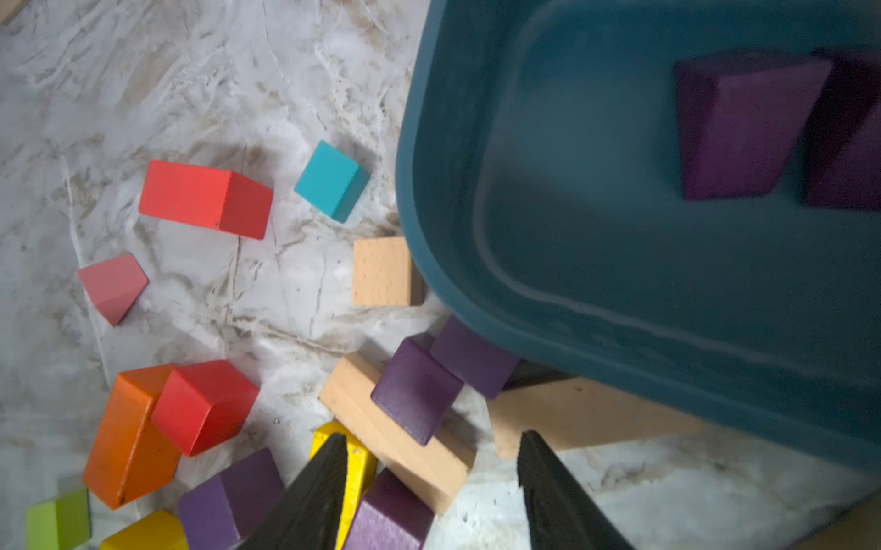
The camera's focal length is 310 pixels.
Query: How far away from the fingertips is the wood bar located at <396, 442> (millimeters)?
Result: 49
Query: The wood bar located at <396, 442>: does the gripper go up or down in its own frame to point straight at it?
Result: down
